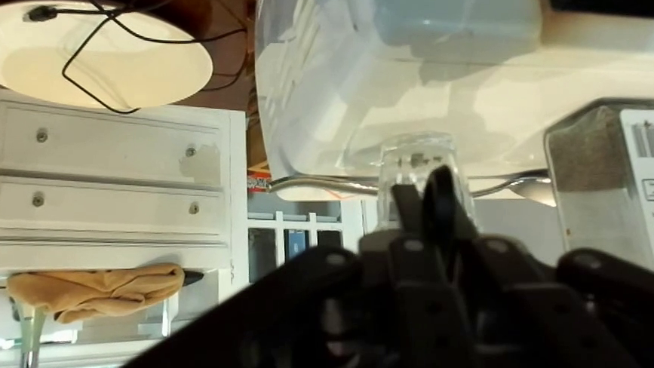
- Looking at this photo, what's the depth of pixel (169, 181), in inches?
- 64.5 in
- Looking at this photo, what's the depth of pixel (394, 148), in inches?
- 9.9 in
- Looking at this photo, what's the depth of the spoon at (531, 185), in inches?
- 13.0 in
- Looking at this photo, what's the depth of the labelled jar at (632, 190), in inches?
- 8.3 in
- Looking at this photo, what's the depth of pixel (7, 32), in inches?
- 18.8 in
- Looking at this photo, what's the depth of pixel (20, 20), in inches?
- 18.3 in
